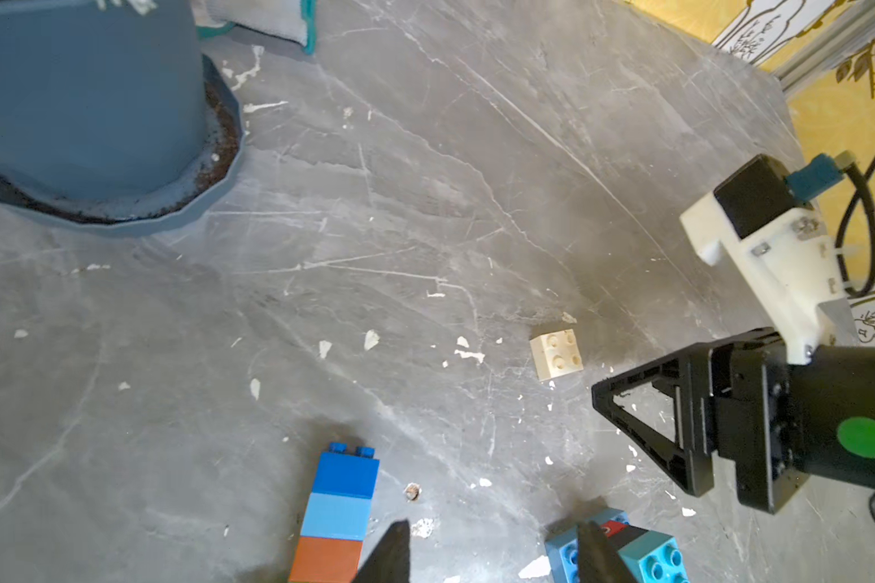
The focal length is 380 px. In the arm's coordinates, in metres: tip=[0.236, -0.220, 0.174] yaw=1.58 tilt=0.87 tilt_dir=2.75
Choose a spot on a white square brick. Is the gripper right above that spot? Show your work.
White square brick: pixel (557, 353)
Going straight down, the gripper lands at: (379, 493)
Gap right in the image ≈ 0.123 m
Gap up in the image ≈ 0.090 m
Image right, in the arm's axes = (cos(yaw), sin(yaw)) = (cos(1.58), sin(1.58)) = (-0.009, 1.000)
Image up, in the arm's axes = (-sin(yaw), cos(yaw)) = (-1.000, -0.009)
Move = gap right × image right + gap up × image up = 0.123 × (-0.009, 1.000) + 0.090 × (-1.000, -0.009) = (-0.091, 0.122) m
Target = tip + move = (0.236, -0.220) + (-0.091, 0.122) = (0.145, -0.098) m
Length of the move = √((-0.091)² + 0.122²) = 0.152 m
Lined up (within 0.02 m)? 0.152 ≥ 0.02, so no
